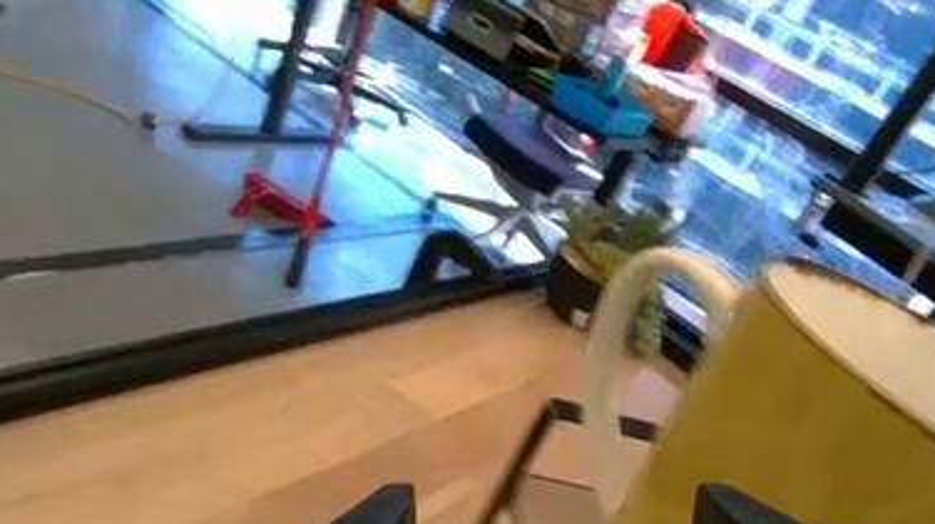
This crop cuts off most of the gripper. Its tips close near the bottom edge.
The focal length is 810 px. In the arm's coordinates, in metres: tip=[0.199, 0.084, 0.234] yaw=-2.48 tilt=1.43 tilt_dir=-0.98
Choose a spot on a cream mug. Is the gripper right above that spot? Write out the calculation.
Cream mug: pixel (819, 490)
Going straight down, the gripper lands: below the image
Error right in the image ≈ 0.067 m
Error up in the image ≈ 0.045 m
Image right, in the arm's axes = (cos(yaw), sin(yaw)) = (cos(-2.48), sin(-2.48)) = (-0.789, -0.614)
Image up, in the arm's axes = (-sin(yaw), cos(yaw)) = (0.614, -0.789)
Move = error right × image right + error up × image up = 0.067 × (-0.789, -0.614) + 0.045 × (0.614, -0.789) = (-0.025, -0.077) m
Goal = tip + move = (0.199, 0.084) + (-0.025, -0.077) = (0.174, 0.007) m
Length of the move = √((-0.025)² + (-0.077)²) = 0.081 m
Lined up (within 0.02 m)? 0.081 ≥ 0.02, so no
